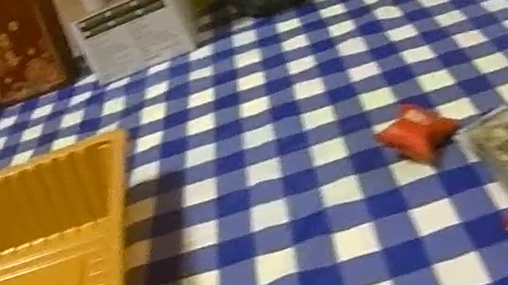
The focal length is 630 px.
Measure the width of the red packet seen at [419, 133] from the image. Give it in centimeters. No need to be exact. Around 4cm across.
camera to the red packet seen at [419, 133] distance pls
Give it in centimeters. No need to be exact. That's 44cm.
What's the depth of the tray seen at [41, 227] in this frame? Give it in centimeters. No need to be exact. Depth: 52cm.
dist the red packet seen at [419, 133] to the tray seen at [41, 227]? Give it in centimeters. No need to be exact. That's roughly 33cm.
